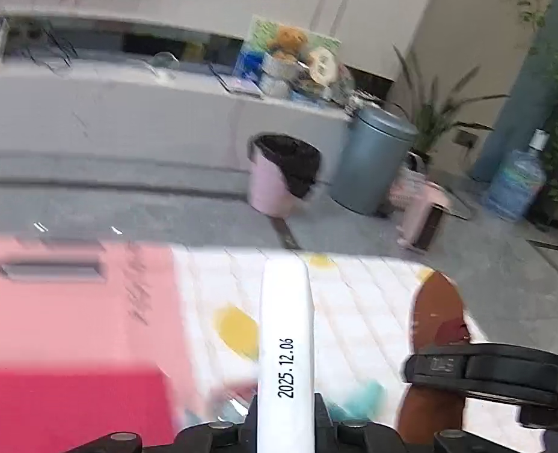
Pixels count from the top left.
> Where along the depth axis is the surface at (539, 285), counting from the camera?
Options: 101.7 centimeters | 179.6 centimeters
179.6 centimeters
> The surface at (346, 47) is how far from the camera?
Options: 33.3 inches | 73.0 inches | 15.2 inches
73.0 inches
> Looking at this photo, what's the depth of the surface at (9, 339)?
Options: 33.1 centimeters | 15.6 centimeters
33.1 centimeters
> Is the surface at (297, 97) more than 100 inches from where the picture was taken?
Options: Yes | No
No
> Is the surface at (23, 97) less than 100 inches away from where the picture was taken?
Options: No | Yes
Yes
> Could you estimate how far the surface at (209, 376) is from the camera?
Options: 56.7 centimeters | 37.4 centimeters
37.4 centimeters
